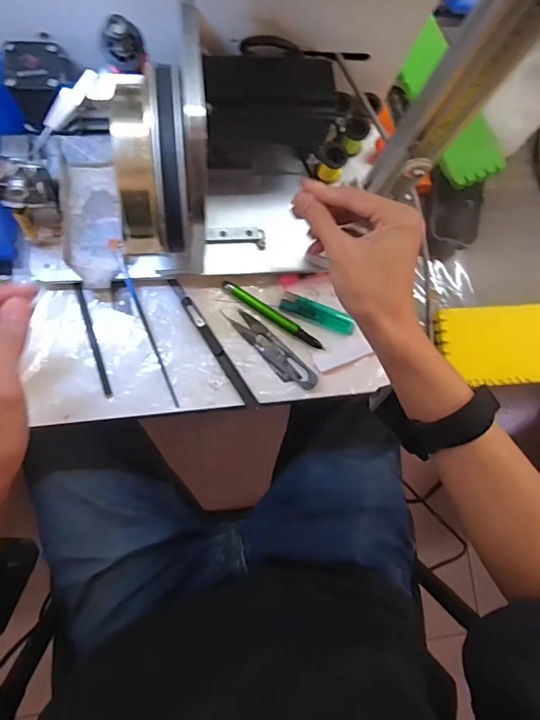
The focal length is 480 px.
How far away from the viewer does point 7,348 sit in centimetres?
30.5

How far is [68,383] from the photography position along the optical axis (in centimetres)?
44.0

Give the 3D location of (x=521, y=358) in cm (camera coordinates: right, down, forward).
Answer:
(25.7, -0.2, 48.9)

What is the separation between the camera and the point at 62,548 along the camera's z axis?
0.499m

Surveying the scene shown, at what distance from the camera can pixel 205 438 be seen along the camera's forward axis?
105.2 cm

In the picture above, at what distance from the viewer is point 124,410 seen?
443 millimetres

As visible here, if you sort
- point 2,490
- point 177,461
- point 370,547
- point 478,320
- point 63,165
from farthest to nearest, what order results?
point 177,461 > point 370,547 > point 478,320 > point 63,165 > point 2,490

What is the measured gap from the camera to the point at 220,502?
3.450 feet

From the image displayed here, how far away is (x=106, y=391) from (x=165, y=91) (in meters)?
0.265

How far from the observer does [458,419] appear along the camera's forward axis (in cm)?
35.2

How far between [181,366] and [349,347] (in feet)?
0.544

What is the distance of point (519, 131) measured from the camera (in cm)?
50.2

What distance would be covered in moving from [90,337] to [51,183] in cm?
13.8

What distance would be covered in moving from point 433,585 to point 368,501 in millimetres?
186

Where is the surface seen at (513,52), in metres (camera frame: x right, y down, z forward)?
(0.139, -0.177, 0.269)

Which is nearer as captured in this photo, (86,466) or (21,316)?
(21,316)

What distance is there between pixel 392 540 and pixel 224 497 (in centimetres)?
56.2

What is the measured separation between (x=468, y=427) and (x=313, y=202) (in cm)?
20.6

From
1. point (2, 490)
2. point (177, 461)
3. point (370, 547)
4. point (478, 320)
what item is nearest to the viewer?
point (2, 490)

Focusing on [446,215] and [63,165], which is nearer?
[63,165]

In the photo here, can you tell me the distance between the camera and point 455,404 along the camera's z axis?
0.348 meters

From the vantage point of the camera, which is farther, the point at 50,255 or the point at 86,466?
the point at 86,466

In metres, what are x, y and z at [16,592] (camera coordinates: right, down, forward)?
(-0.196, 0.179, 0.372)
